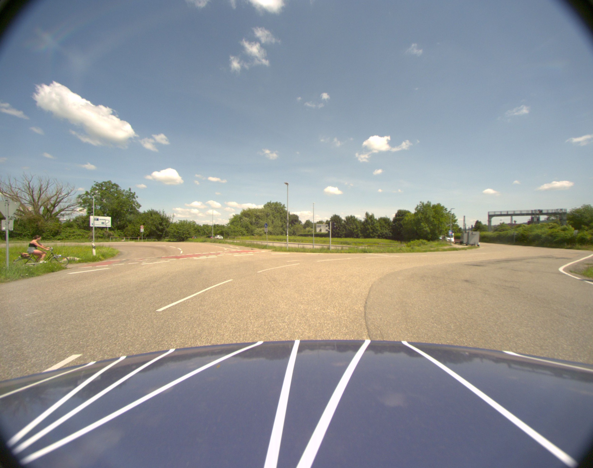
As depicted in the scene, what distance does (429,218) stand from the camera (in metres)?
46.5

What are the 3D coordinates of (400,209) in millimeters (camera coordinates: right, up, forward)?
(34254, 9033, 69472)

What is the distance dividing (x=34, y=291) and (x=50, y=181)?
7013 cm

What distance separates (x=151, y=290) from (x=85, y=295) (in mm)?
1742

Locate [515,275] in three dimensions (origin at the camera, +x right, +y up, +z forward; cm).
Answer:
(909, -162, 867)

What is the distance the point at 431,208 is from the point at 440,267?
149 ft

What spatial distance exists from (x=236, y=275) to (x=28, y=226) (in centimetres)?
6936

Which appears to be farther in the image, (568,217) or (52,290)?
(568,217)

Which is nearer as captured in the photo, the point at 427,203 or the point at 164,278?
the point at 164,278

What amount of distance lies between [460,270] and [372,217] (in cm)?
6698

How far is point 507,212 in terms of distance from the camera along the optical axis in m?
63.3

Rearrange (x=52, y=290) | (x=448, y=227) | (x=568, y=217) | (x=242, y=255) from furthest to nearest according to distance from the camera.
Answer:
1. (x=568, y=217)
2. (x=448, y=227)
3. (x=242, y=255)
4. (x=52, y=290)

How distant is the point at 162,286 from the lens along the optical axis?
23.4ft

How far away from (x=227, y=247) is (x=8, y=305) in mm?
20424

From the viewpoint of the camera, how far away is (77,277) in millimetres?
9209

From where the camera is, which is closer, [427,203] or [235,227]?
[427,203]

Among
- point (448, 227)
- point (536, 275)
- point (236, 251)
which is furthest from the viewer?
point (448, 227)

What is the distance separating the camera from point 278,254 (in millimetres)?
17163

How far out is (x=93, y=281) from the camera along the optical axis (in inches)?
320

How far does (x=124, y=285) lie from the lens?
24.0 feet

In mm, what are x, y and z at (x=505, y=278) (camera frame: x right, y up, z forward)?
(7802, -1585, 7831)

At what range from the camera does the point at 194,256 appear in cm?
1690

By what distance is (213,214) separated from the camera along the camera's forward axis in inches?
2003
